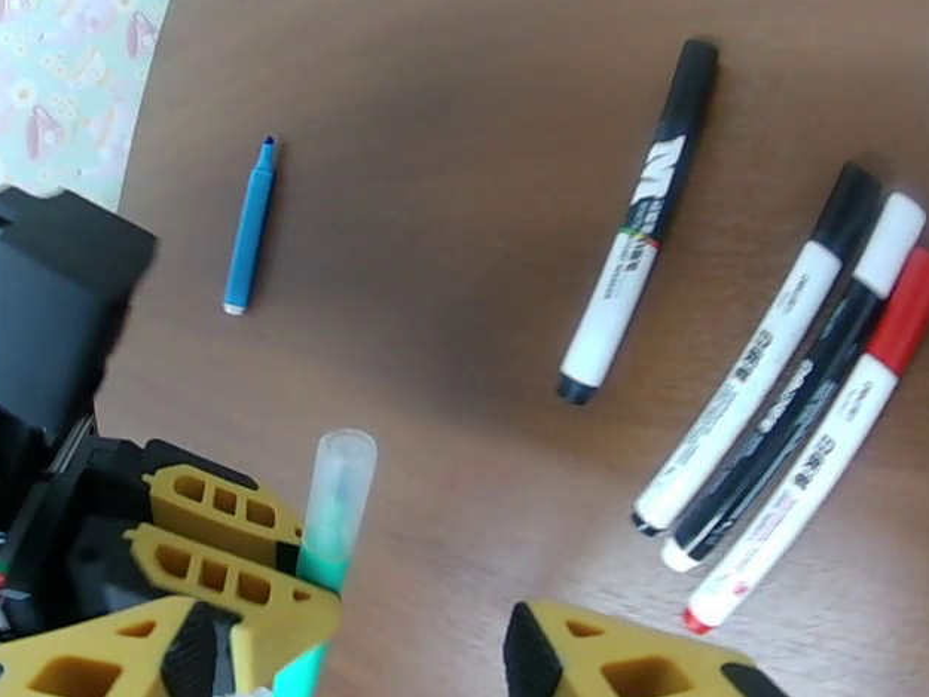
With view-space z negative in front of the camera, would the red cap @ (897, 335) or the blue pen @ (248, 238) have a z of smaller magnitude? Answer the blue pen @ (248, 238) or the red cap @ (897, 335).

the red cap

Measuring sideways from the blue pen @ (248, 238), which edge of the frame, left or right, could a ruler reach in the shortest distance?

left

If a cloth is pulled across the picture starting from the right edge, which gets covered first: the red cap @ (897, 335) or the blue pen @ (248, 238)?

the red cap

In a depth visualization where nearer surfaces are drawn brighter, which would appear darker, the blue pen @ (248, 238) or the red cap @ (897, 335)?

the blue pen

